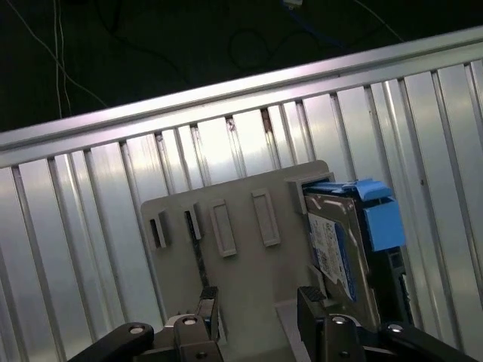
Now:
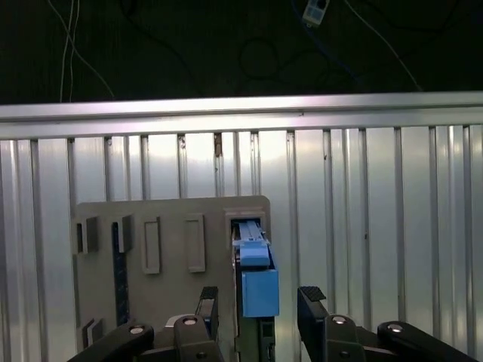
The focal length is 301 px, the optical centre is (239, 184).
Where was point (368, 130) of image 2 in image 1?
[406, 78]
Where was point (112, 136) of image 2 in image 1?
[162, 131]
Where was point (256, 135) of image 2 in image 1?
[299, 104]
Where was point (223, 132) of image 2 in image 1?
[268, 106]
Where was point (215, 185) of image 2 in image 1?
[271, 159]
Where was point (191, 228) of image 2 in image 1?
[259, 203]
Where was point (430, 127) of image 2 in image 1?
[465, 64]
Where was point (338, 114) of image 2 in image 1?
[373, 69]
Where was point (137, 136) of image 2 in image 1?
[187, 127]
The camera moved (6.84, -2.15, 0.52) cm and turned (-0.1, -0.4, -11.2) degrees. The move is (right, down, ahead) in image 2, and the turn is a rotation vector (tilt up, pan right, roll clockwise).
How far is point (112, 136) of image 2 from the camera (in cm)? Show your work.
In image 1: (162, 131)
Lens distortion: small
With the camera's turn undone = (162, 131) rotated by (0.1, 0.4, 11.2) degrees = (176, 117)
Disparity in x = 176 - 112 = 64 px
Pixels from centre = 176 - 239 = -63 px
Depth = (focal length * move right - pixels from centre * move ahead) / disparity = (301 * 6.84 - (-63) * 0.52) / 64 = (2058.84 - (-32.76)) / 64 = 2091.6 / 64 = 32.7 cm
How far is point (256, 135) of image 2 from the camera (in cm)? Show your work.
In image 1: (299, 104)
Lens distortion: small
With the camera's turn undone = (299, 104) rotated by (0.1, 0.4, 11.2) degrees = (316, 117)
Disparity in x = 316 - 256 = 60 px
Pixels from centre = 316 - 239 = 77 px
Depth = (focal length * move right - pixels from centre * move ahead) / disparity = (301 * 6.84 - 77 * 0.52) / 60 = (2058.84 - 40.04) / 60 = 2018.8 / 60 = 33.6 cm
